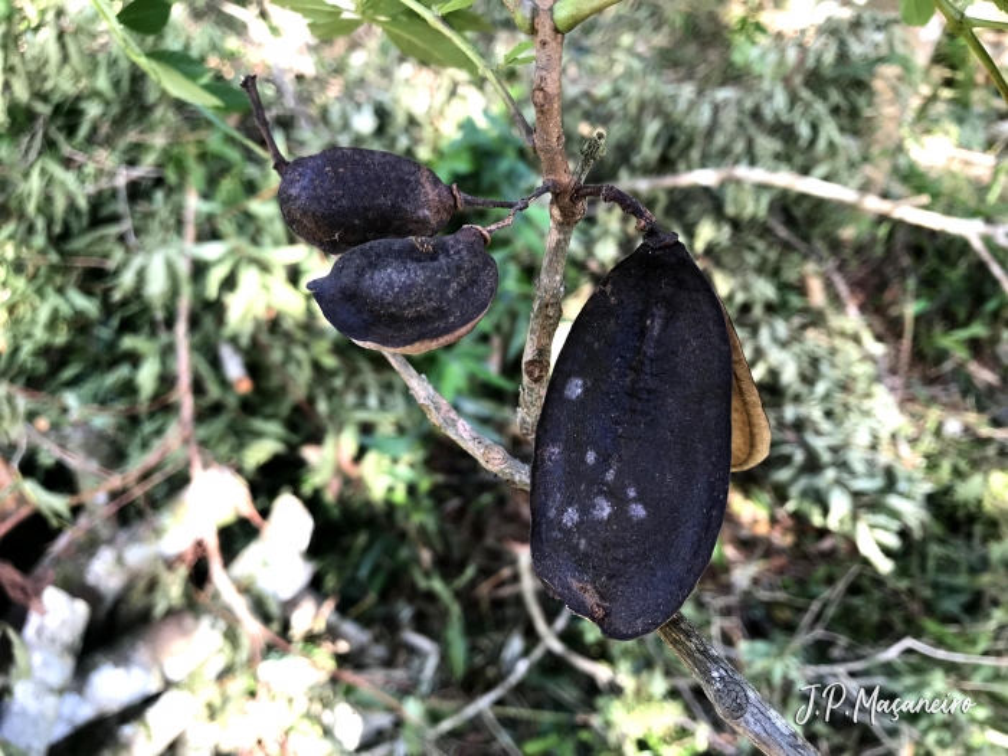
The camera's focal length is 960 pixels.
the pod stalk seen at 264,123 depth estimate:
17.3 centimetres
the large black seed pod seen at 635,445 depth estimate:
15.4 centimetres
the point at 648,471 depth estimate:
15.3 centimetres
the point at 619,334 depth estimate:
16.0 centimetres
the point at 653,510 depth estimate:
15.2 centimetres
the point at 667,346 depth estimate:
15.7 centimetres
